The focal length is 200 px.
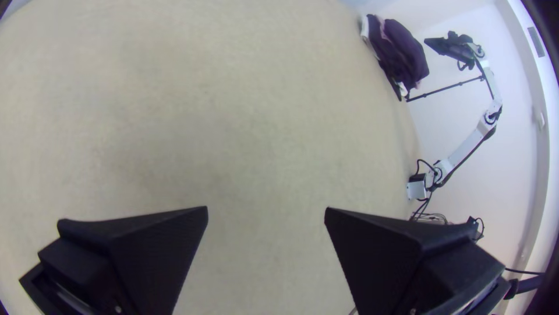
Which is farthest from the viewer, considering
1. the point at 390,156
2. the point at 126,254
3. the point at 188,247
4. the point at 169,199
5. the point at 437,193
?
the point at 437,193

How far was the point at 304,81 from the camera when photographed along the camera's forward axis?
0.998 feet

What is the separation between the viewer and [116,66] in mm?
156

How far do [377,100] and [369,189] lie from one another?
0.845ft

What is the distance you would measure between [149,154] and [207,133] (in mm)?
65

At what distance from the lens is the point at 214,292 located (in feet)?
0.58

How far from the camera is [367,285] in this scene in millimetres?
62

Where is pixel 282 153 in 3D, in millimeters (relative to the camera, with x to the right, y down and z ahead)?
(22, -11, 255)

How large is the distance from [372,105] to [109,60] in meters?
0.53

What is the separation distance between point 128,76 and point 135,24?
0.08 meters

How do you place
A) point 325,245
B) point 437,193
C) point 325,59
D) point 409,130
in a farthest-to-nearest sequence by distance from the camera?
point 437,193 → point 409,130 → point 325,59 → point 325,245

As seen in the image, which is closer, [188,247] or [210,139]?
[188,247]

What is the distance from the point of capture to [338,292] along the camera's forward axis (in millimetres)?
277

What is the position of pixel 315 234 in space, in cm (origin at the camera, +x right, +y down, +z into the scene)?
(7.2, 10.4, 26.5)

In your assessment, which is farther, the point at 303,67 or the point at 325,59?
the point at 325,59

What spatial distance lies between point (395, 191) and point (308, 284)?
35.6 centimetres

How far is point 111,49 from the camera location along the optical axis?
0.15m

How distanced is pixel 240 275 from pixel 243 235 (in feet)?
0.16

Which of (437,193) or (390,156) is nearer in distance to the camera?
(390,156)

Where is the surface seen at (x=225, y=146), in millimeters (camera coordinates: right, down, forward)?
(-44, -16, 214)

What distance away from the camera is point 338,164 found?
31.3 cm

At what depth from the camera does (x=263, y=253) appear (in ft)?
0.71

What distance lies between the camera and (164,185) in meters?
0.17
